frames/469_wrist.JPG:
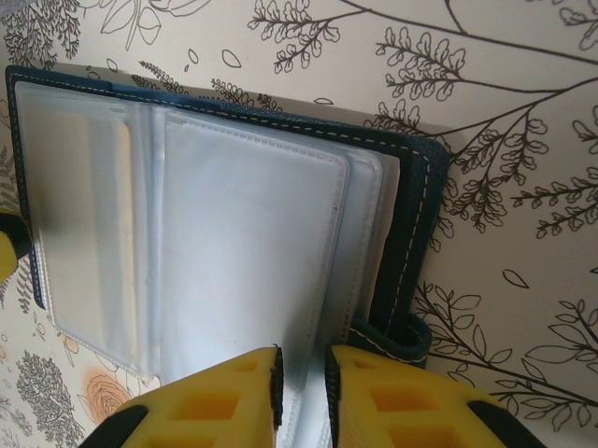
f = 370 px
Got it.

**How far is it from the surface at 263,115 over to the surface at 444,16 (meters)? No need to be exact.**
0.05 metres

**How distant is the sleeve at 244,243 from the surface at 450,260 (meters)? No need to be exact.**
0.05 metres

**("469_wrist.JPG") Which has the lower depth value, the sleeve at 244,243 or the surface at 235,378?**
the surface at 235,378

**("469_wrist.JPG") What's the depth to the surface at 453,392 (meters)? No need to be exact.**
0.07 metres

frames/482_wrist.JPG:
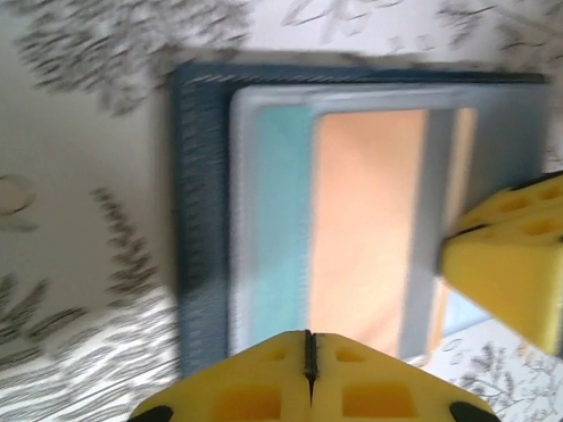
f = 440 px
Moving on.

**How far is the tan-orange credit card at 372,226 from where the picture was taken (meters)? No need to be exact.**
0.13 metres

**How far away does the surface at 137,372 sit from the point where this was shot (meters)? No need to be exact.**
0.11 metres

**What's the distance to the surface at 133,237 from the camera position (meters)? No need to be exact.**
0.10 metres

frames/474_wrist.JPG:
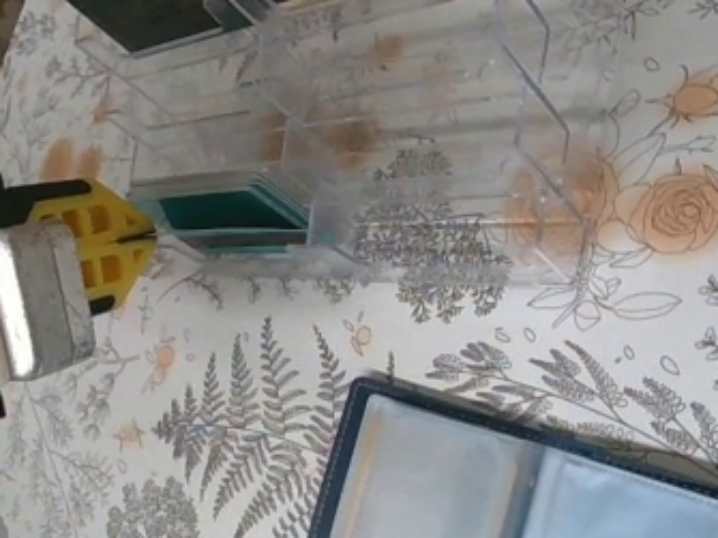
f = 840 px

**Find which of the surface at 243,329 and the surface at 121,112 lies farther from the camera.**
the surface at 121,112

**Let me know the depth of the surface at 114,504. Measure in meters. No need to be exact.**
0.41 metres

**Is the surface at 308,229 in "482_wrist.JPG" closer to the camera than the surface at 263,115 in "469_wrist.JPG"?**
nope

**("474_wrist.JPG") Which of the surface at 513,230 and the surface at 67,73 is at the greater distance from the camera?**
the surface at 67,73

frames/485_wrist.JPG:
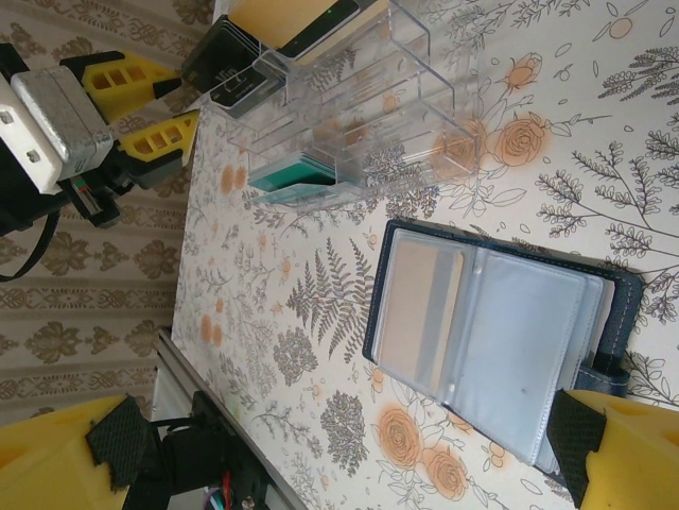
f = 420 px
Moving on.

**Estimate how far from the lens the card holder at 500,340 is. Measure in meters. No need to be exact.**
0.22 metres

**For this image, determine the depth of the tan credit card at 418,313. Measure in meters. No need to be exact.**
0.26 metres

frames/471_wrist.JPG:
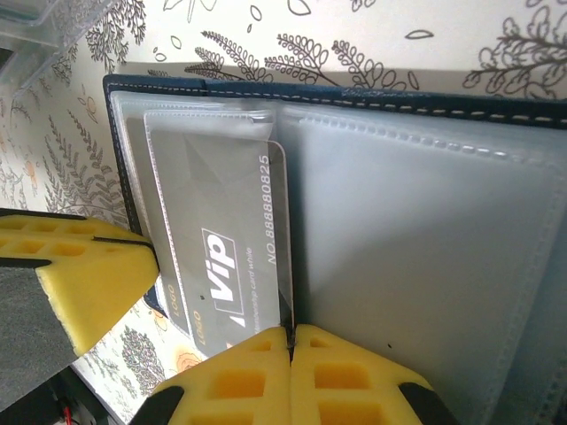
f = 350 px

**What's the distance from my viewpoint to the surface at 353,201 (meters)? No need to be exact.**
0.08 metres

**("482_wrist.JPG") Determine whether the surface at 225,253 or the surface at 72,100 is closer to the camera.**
the surface at 72,100

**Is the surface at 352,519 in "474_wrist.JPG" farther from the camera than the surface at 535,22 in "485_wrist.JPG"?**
yep

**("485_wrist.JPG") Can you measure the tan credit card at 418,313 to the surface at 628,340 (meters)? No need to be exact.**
0.11 metres

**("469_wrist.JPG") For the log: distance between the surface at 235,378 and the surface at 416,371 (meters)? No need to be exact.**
0.04 metres

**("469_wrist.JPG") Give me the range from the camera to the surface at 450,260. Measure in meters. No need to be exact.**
0.08 metres

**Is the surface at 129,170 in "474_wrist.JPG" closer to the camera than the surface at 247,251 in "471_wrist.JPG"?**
nope

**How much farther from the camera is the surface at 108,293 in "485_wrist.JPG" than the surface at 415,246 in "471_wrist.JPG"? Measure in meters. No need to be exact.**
0.60 metres

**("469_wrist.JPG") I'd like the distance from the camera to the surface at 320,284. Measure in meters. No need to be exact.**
0.08 metres

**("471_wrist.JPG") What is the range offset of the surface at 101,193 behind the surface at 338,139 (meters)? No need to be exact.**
0.10 metres

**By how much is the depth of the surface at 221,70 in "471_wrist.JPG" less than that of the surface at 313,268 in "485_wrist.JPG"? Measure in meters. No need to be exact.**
0.28 metres

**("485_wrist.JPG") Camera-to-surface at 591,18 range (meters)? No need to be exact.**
0.20 metres

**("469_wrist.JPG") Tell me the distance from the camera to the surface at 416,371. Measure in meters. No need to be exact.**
0.07 metres

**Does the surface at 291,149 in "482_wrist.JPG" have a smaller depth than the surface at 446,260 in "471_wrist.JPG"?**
nope

